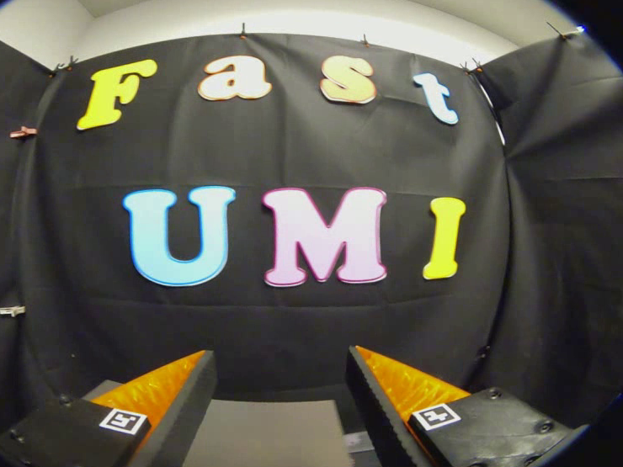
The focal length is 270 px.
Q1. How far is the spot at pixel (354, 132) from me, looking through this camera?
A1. 68.8cm

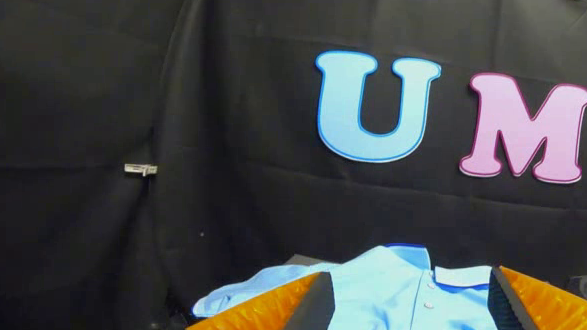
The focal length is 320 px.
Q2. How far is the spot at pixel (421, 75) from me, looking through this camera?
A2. 76.6cm

